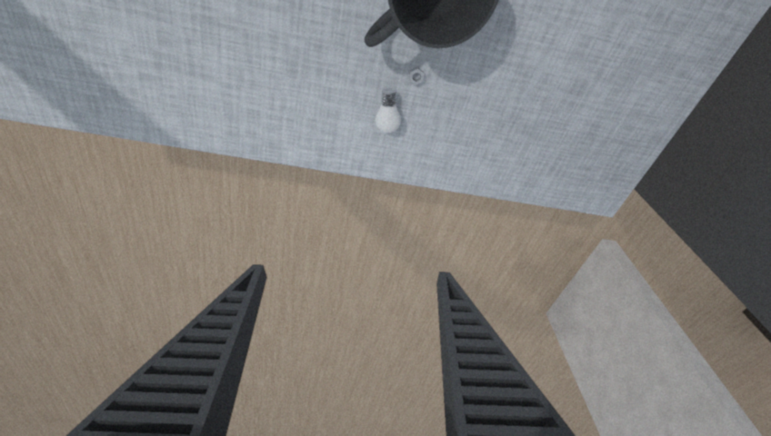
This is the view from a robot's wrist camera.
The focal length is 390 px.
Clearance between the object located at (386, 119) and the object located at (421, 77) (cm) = 1.9
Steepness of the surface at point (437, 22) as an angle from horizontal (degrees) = 84
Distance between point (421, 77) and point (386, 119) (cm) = 6.2
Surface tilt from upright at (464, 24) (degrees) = 4
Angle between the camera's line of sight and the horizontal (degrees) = 51
